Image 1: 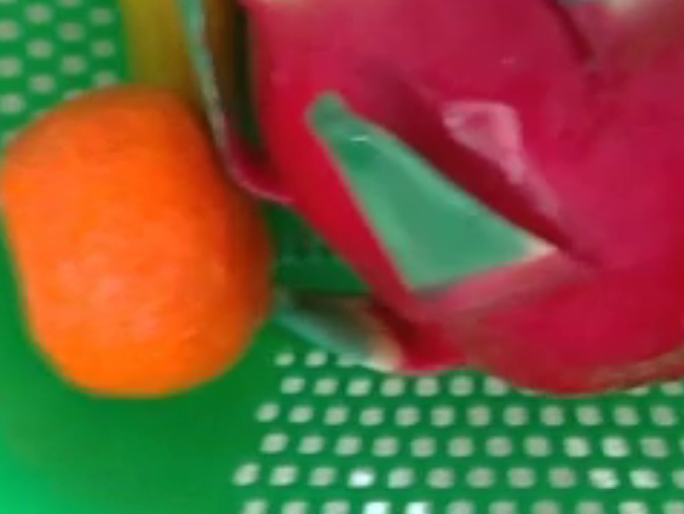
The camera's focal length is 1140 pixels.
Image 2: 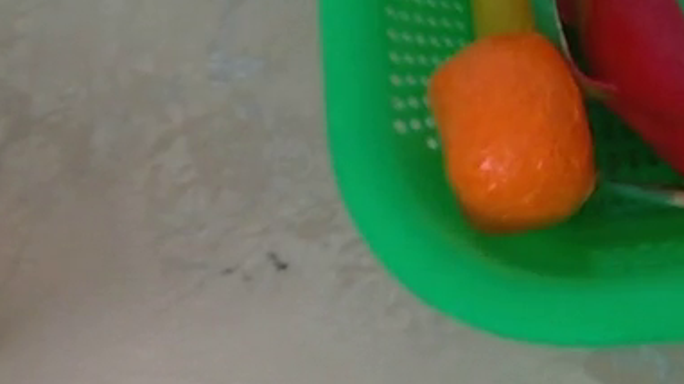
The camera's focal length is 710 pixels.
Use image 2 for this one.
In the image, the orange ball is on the right.
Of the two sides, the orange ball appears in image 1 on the left.
